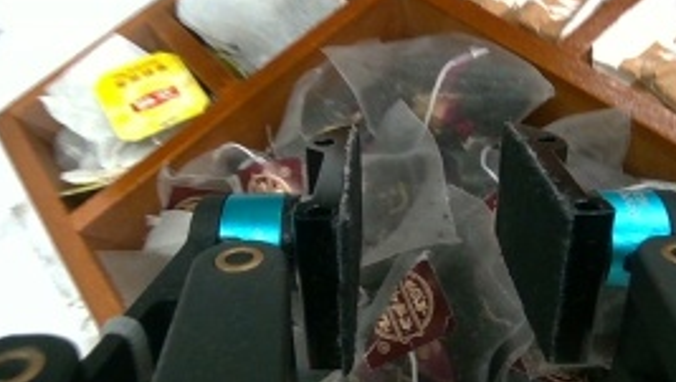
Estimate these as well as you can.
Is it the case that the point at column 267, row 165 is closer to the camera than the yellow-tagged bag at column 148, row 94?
Yes
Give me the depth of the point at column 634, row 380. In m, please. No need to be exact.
It's 0.07 m away.
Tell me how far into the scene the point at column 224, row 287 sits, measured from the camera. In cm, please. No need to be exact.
Roughly 7 cm from the viewpoint.
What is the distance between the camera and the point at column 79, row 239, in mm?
About 152 mm from the camera.
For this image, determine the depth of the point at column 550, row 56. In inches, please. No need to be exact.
Roughly 5 in.
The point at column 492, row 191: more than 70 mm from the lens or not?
Yes
